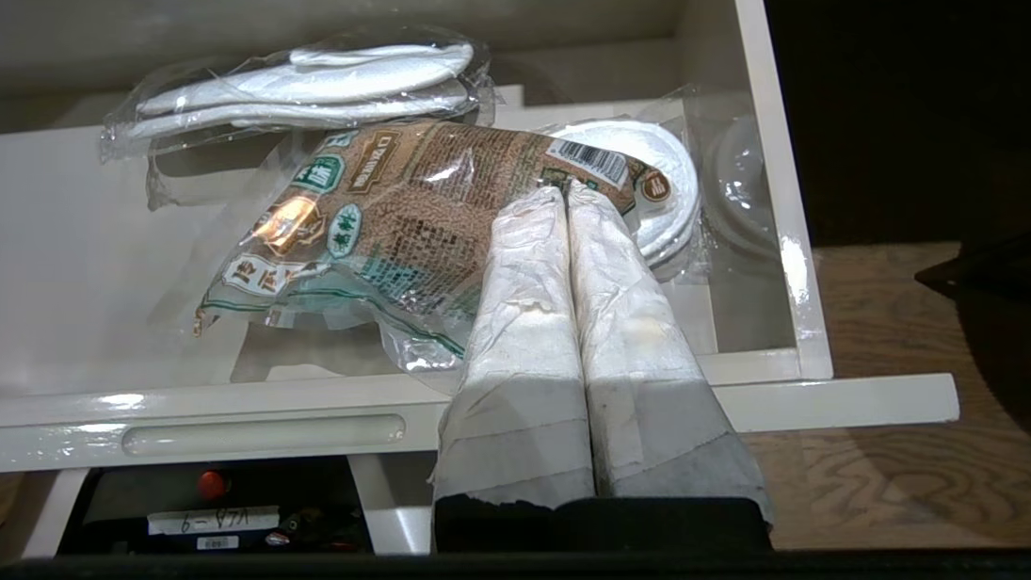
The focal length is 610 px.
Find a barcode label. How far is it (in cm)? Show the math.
Pixel: (603, 162)
Endpoints: (557, 141), (626, 174)
Span in pixels = √((626 − 557)² + (174 − 141)²) = 76 px
Real span ≈ 4.7 cm
Depth = focal length × real span ÷ span in pixels = 610 × 4.7 ÷ 76 = 37.7 cm
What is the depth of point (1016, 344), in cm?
81.0
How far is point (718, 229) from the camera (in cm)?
40.3
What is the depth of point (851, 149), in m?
0.885
